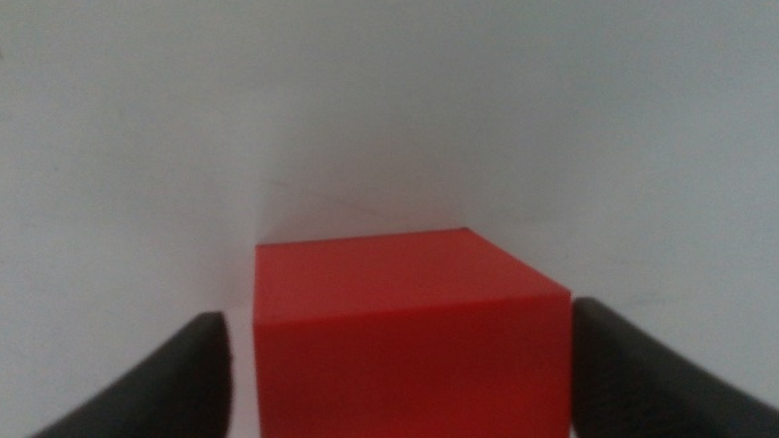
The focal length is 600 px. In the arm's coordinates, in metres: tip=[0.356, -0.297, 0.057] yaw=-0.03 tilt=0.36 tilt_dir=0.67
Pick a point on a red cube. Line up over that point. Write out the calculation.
Red cube: at (410, 332)
Where the gripper would land: (404, 356)
Error right in the image: about -0.004 m
Error up in the image: about 0.012 m
Image right, in the arm's axes = (cos(yaw), sin(yaw)) = (cos(-0.03), sin(-0.03)) = (1.000, -0.030)
Image up, in the arm's axes = (-sin(yaw), cos(yaw)) = (0.030, 1.000)
Move = error right * image right + error up * image up = -0.004 * (1.000, -0.030) + 0.012 * (0.030, 1.000) = (-0.004, 0.012) m
Goal = tip + move = (0.356, -0.297) + (-0.004, 0.012) = (0.352, -0.285) m
Length of the move = sqrt((-0.004)^2 + 0.012^2) = 0.013 m
Lined up before the move (within 0.02 m)? 0.013 < 0.02, so yes
